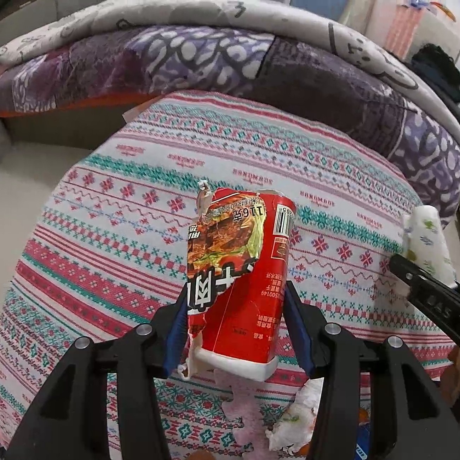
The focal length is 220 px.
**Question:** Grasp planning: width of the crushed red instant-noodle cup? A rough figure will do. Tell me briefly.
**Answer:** 43 millimeters wide.

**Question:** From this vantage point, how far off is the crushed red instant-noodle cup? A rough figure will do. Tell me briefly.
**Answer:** That's 88 millimeters.

